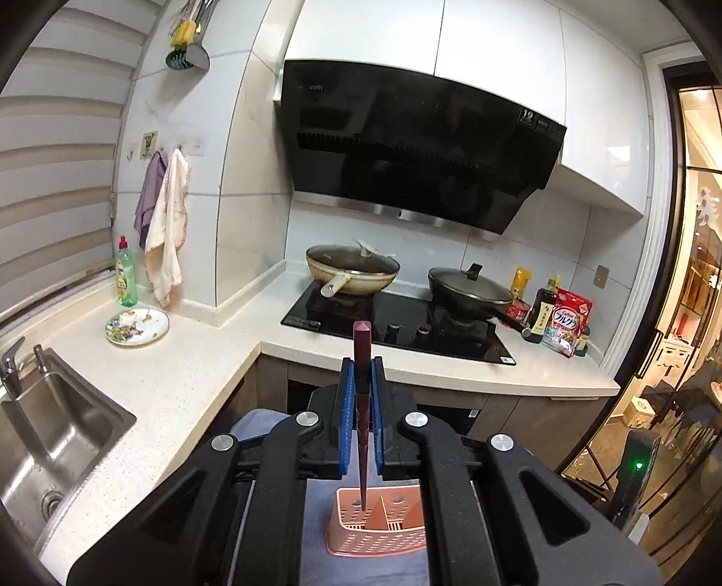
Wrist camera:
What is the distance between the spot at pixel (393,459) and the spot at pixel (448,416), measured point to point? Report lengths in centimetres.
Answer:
~82.5 centimetres.
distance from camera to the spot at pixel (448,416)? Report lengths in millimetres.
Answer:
~771 millimetres.
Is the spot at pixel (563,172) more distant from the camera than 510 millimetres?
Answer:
Yes.
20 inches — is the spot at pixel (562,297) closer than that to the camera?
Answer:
No.
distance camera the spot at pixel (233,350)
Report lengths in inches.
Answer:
~25.0 inches.
